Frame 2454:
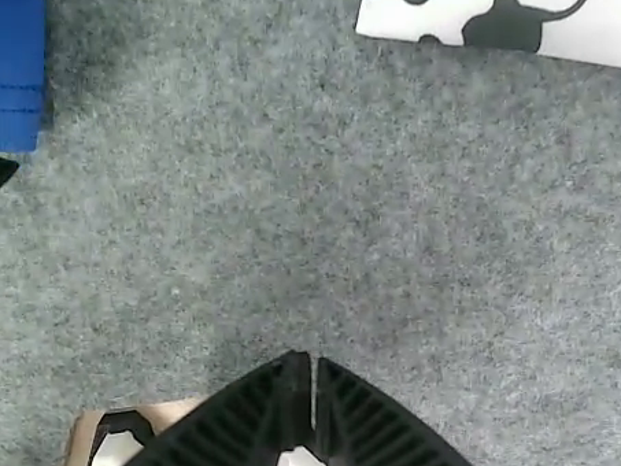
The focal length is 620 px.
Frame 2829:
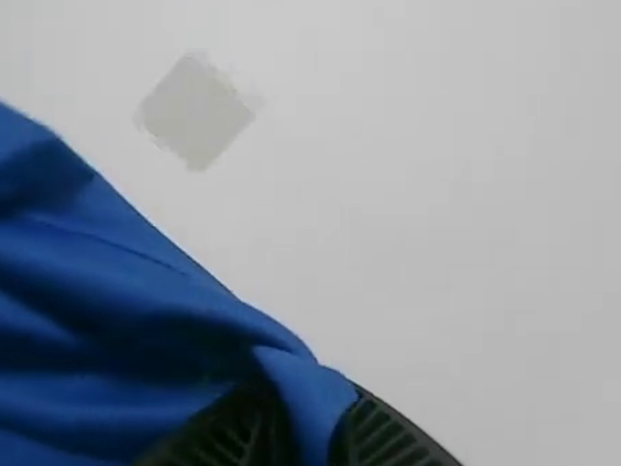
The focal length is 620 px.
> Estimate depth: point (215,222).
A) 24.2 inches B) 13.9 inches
B
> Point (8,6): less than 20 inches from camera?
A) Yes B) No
A
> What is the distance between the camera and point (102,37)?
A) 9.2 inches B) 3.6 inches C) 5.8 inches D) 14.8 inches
D
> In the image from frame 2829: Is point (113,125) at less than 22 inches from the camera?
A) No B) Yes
B
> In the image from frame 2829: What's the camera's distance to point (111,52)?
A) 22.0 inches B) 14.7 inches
B
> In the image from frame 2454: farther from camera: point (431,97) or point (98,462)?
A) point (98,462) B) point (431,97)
A
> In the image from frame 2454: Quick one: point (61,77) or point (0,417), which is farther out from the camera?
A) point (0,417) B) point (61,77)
A
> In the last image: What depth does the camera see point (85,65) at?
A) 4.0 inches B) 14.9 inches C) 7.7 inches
B
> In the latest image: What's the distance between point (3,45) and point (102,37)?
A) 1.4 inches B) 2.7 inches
B
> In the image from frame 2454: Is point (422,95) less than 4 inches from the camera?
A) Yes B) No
B
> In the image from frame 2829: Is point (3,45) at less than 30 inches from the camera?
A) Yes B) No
A
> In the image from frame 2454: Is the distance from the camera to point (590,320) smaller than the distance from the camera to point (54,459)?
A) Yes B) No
A
